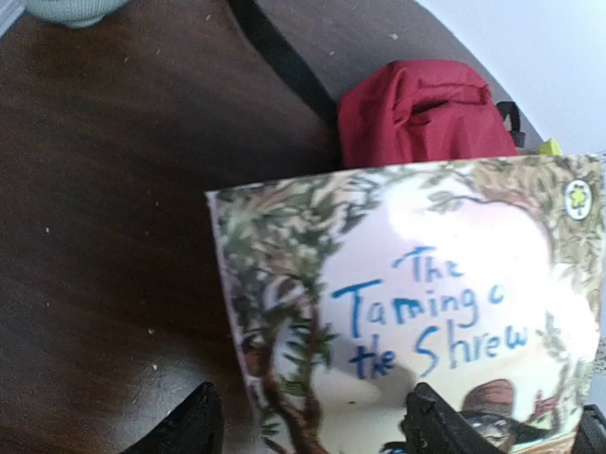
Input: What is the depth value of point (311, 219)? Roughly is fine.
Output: about 9 cm
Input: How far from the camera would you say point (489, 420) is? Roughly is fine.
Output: about 9 cm
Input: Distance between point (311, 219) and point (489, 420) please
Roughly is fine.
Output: about 10 cm
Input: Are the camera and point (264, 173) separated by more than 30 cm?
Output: no
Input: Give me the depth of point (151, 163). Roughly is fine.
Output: about 19 cm
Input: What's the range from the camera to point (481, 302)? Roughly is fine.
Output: about 10 cm
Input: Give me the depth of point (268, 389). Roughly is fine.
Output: about 9 cm
